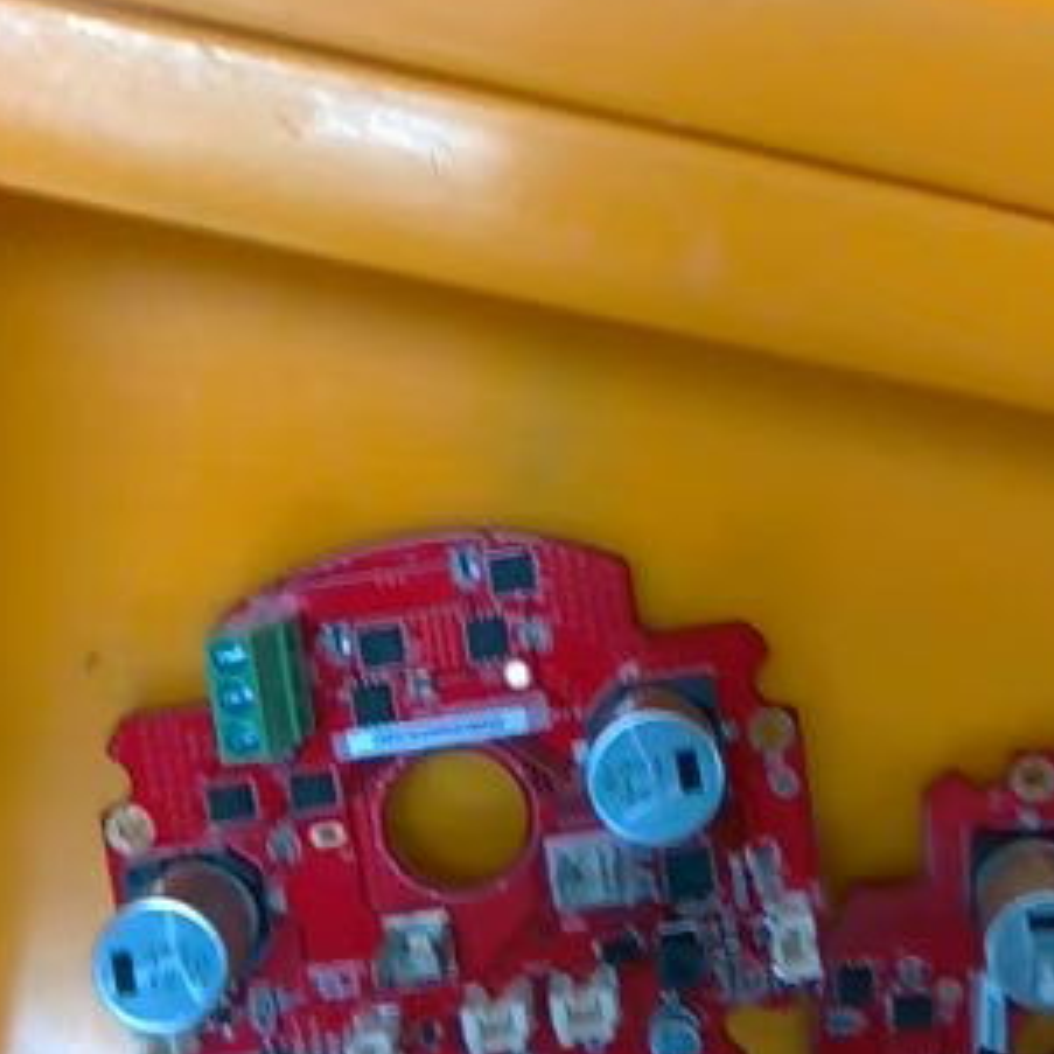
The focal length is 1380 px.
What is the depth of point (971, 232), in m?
0.111
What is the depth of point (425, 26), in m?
0.106
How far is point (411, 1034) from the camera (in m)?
0.181
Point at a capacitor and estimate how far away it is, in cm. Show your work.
Location: (180, 954)
Edge pixels: (129, 899), (226, 996)
Size in pixels = √((226 - 129)² + (996 - 899)²) = 137 px
Real size ≈ 1.6 cm
Depth = focal length × real size / size in pixels = 1380 × 1.6 / 137 = 16.1 cm
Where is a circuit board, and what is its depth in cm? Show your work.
Location: (576, 1017)
Edge pixels: (110, 875), (817, 875)
Size in pixels = 817 - 110 = 707 px
Real size ≈ 9.3 cm
Depth = focal length × real size / size in pixels = 1380 × 9.3 / 707 = 18.2 cm
